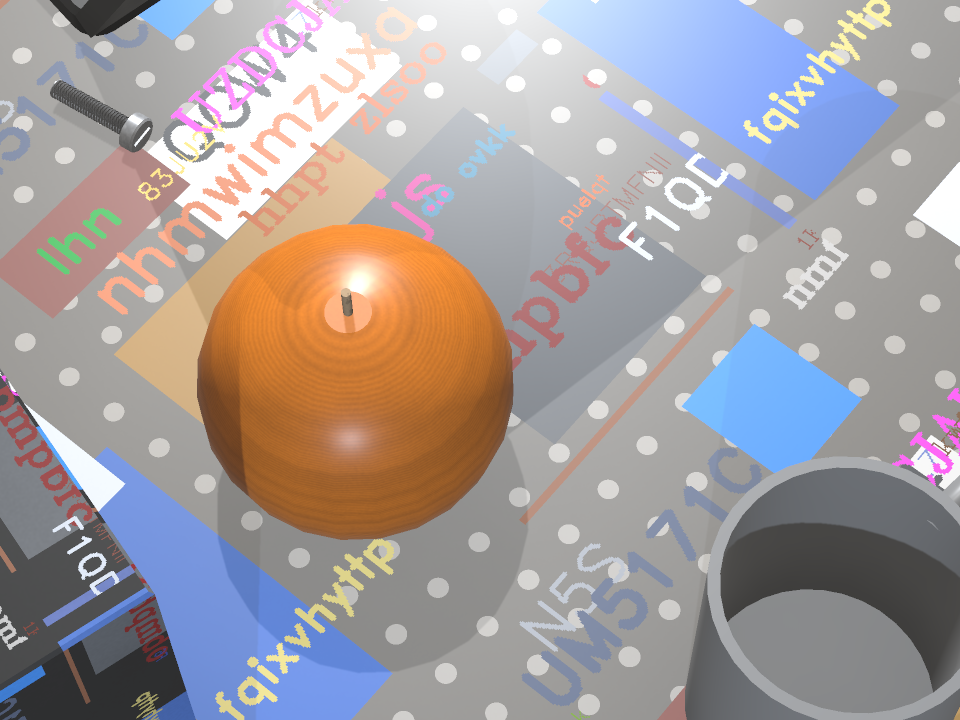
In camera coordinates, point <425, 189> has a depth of 737 mm.
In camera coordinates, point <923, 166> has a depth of 740 mm.
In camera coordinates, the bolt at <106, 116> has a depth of 741 mm.
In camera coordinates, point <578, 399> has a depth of 705 mm.
